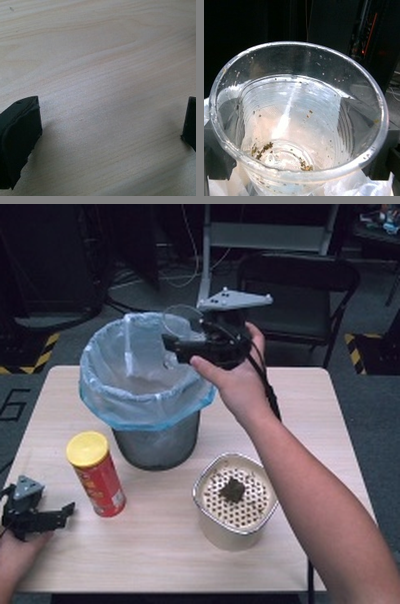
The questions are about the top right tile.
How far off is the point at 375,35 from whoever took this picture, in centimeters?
186.1 centimeters
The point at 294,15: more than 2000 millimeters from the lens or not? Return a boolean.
false
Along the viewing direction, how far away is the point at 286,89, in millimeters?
136 millimeters
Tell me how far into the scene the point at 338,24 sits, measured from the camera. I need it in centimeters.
144.9 centimeters
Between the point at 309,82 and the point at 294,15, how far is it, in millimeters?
1272 millimeters
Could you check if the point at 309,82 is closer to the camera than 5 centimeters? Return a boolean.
false
